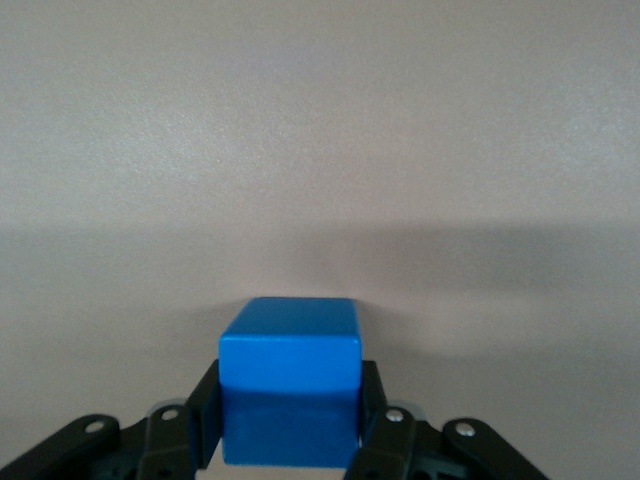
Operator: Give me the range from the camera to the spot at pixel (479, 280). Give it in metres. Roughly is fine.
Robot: 0.17 metres
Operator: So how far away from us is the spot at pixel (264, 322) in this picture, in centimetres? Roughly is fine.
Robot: 14 centimetres
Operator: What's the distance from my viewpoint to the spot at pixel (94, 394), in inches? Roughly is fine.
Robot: 8 inches
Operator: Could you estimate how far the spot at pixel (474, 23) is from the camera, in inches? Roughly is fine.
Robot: 6 inches
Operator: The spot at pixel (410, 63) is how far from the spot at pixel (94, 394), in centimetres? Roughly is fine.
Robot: 22 centimetres
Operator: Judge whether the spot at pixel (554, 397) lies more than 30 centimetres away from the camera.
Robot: no
